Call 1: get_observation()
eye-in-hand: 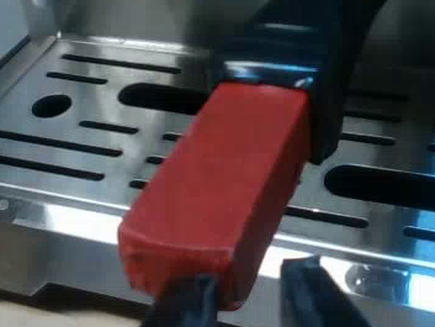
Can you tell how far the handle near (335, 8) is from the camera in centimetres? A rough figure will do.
17
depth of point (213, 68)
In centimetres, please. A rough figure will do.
16
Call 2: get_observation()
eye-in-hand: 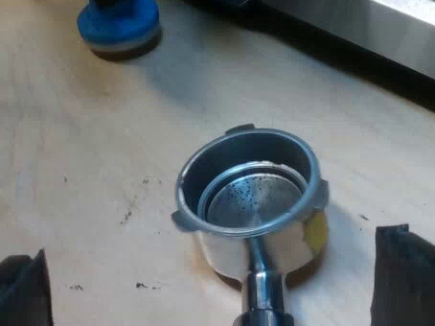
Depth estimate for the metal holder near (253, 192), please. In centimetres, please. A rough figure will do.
26
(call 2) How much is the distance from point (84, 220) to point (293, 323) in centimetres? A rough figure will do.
11
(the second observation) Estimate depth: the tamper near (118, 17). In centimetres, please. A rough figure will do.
34
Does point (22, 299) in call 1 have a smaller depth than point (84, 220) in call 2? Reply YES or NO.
NO
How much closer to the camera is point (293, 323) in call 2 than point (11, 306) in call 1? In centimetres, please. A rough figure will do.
12
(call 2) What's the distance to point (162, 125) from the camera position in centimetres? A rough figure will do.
31
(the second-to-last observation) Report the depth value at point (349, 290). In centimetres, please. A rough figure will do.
25
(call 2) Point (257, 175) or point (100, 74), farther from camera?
point (100, 74)
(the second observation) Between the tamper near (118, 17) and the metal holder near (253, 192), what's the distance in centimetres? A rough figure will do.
15
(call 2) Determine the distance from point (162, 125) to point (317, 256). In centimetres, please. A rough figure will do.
11
